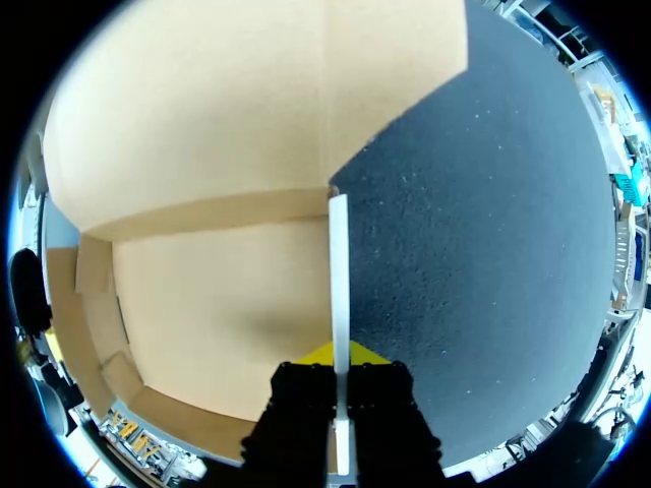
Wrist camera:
Where along the depth axis is the spot at pixel (459, 193), counting from the camera?
10.4 centimetres.
In three-dimensional space, how far apart are the spot at pixel (369, 292) and the spot at pixel (500, 305)?
9.4 centimetres.
How far back from the lens is the spot at pixel (369, 292)?
10.8 centimetres.
distance camera the spot at pixel (352, 225)
10.5 centimetres.
